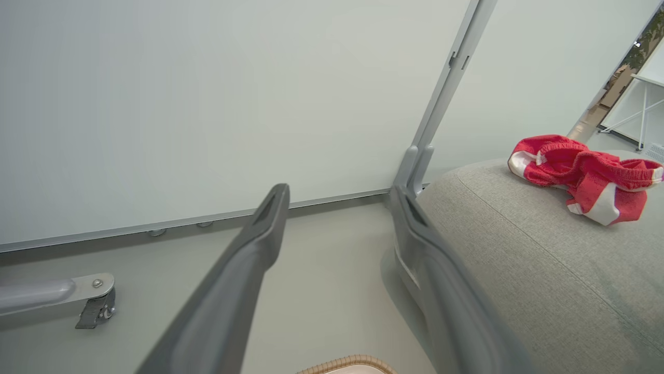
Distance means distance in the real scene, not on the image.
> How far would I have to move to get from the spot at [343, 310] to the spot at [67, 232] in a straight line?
56.0 cm
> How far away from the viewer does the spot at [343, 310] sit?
54.0 cm
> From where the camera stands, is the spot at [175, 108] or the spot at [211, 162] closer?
the spot at [175, 108]
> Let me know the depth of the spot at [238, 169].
53.1 cm
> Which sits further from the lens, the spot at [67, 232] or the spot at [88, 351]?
the spot at [67, 232]
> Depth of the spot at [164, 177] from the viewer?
46.9 cm
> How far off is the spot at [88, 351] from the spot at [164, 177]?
31.1 cm
